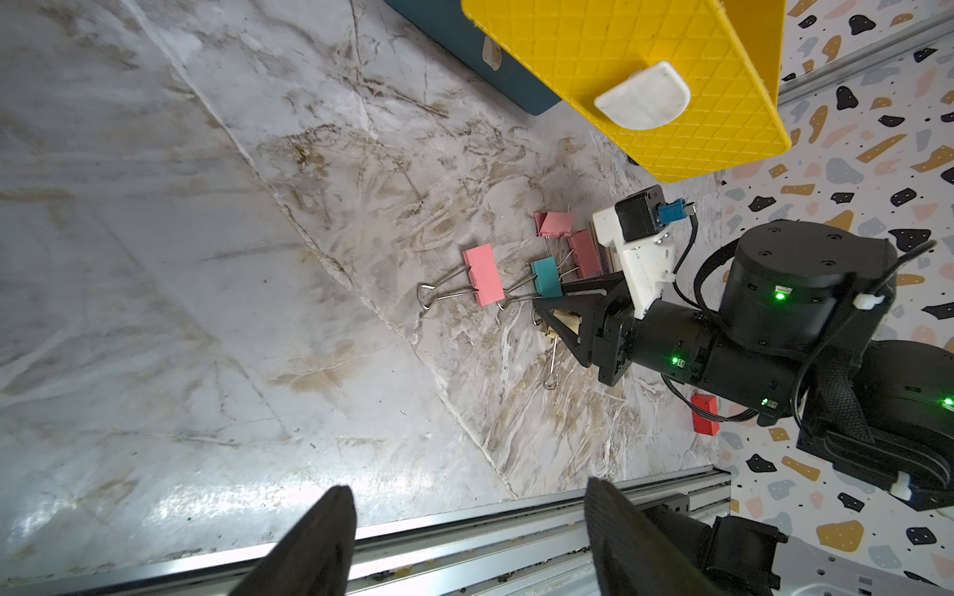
To be level with the pale yellow clip at (567, 323), the gripper must still advance 24.7 cm.
To grasp the pale yellow clip at (567, 323), the jaws have to slide right.
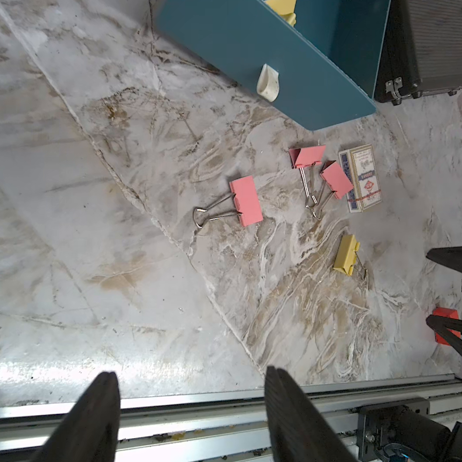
To be level with the pale yellow binder clip at (346, 255), the gripper must still advance 28.1 cm.
To grasp the pale yellow binder clip at (346, 255), the jaws have to slide right.
